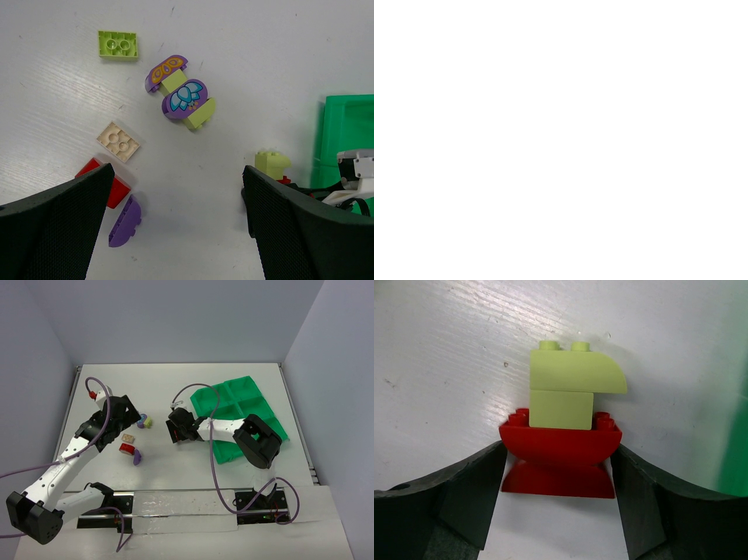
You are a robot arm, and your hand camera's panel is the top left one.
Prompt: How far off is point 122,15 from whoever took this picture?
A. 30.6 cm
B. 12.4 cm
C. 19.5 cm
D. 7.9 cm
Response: A

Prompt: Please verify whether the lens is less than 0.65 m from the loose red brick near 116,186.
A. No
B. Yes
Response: B

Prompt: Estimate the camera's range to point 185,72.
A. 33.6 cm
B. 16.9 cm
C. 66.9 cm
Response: A

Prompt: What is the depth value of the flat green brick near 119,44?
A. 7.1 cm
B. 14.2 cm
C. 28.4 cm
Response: C

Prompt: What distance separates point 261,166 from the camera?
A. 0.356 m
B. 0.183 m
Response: A

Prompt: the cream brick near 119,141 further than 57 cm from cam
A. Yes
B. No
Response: B

